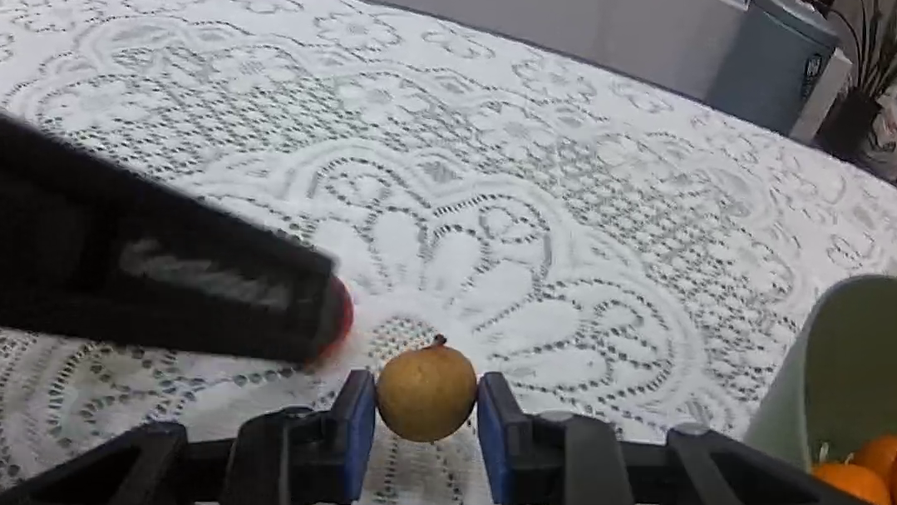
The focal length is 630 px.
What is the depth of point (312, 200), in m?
0.262
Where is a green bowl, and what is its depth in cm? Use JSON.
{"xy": [887, 353], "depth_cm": 18.1}
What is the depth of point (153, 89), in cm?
29.9
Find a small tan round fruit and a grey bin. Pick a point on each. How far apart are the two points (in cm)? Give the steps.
Small tan round fruit: at (426, 390), depth ≈ 13.5 cm
Grey bin: at (776, 60), depth ≈ 130.0 cm
Offset across the image ≈ 96.7 cm
Depth offset = 130.0 - 13.5 = 116.5 cm
Distance = sqrt(offset across the image^2 + depth offset^2) = sqrt(96.7^2 + 116.5^2) = 151.4 cm
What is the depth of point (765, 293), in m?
0.290
